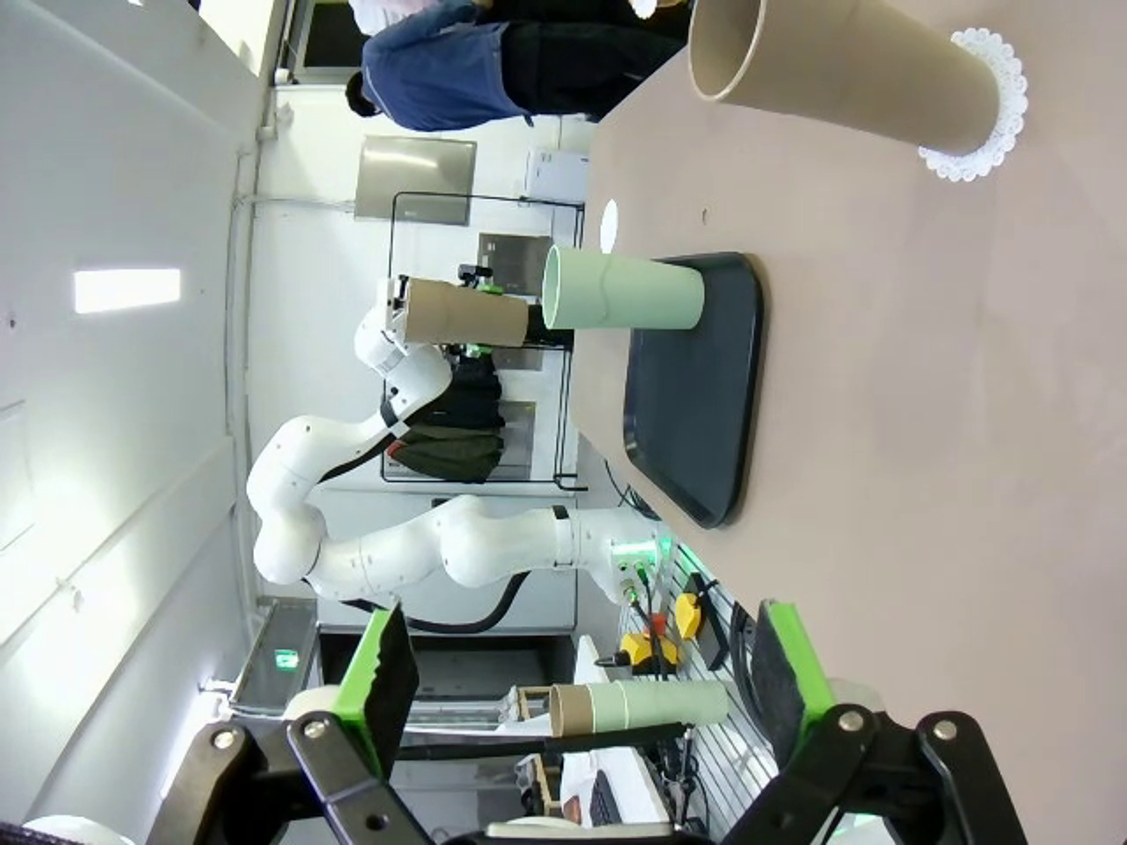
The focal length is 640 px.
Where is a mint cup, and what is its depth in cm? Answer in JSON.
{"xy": [592, 289], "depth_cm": 60.5}
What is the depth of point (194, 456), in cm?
307.1
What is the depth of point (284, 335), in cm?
378.6
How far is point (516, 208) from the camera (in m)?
4.056
